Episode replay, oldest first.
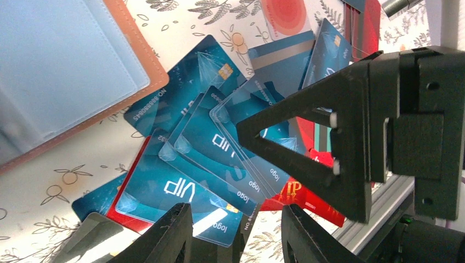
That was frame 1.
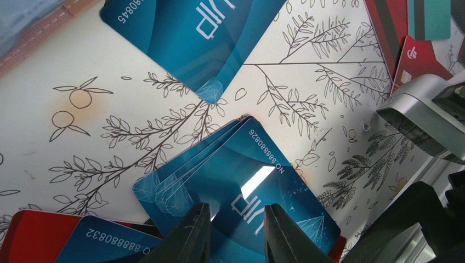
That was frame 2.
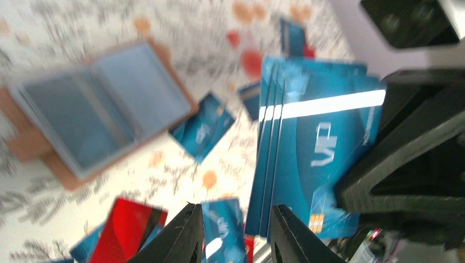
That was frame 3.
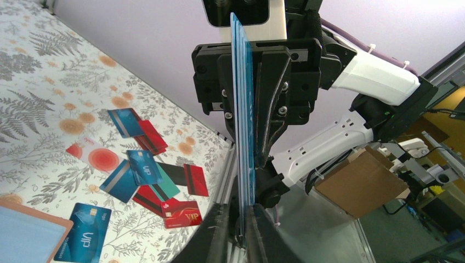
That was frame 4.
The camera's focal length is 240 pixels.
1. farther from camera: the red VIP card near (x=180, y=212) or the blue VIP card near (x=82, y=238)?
red VIP card
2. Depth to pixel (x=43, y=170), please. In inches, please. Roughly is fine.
14
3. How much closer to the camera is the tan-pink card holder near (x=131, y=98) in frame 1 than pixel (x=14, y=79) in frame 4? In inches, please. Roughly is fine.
12
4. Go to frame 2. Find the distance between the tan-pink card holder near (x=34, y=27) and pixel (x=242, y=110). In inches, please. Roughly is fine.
3
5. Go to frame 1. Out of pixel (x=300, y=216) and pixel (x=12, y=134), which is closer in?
pixel (x=300, y=216)
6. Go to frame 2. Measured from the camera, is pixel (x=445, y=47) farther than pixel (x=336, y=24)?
Yes.
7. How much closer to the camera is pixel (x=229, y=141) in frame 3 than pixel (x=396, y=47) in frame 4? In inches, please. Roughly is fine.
12
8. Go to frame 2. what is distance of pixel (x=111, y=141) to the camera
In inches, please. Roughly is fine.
3
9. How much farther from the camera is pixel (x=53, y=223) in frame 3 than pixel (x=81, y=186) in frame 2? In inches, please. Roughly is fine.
4
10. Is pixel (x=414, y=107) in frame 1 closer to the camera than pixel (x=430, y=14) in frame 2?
Yes.
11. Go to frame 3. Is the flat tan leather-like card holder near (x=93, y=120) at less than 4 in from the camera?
No.
